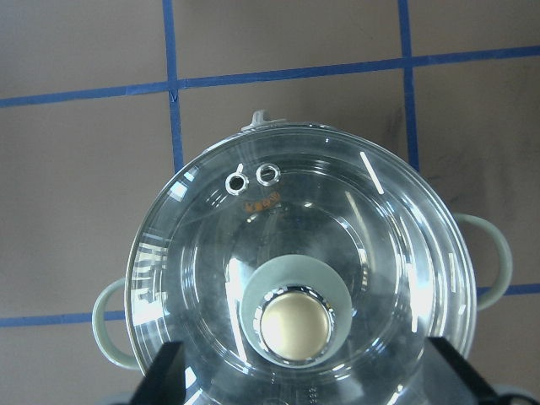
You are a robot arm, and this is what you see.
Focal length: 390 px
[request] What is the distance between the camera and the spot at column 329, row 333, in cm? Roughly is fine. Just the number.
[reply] 21
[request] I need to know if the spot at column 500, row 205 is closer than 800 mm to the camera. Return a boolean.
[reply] true
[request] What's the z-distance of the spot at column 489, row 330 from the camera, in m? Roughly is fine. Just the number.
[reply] 0.40
